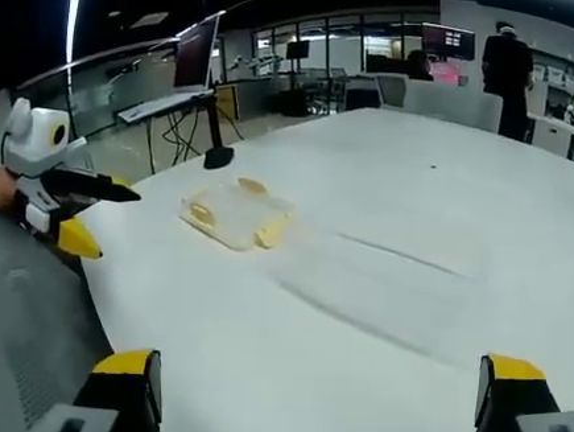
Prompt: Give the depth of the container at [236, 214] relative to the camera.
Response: 390 mm.

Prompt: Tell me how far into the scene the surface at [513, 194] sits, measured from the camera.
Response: 382 mm.

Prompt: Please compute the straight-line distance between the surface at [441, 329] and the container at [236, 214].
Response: 296 mm.

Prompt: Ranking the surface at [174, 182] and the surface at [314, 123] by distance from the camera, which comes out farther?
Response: The surface at [314, 123].

